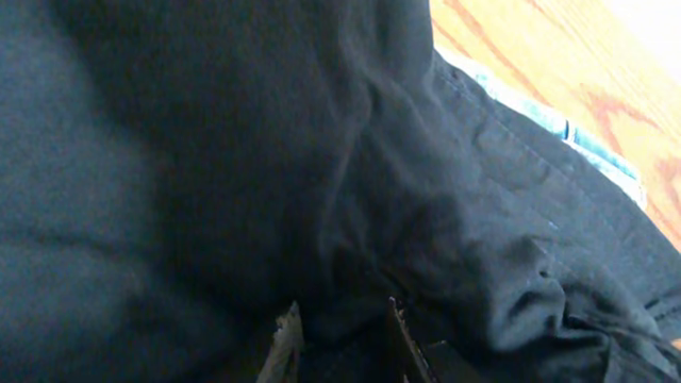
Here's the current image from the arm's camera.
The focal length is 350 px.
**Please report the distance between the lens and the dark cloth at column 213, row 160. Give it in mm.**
107

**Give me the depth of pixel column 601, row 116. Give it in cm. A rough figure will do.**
24

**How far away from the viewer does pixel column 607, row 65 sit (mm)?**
257

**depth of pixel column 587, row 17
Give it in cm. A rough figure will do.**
26

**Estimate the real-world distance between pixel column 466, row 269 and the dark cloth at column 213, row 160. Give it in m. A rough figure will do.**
0.09

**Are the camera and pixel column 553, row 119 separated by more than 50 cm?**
Nope.

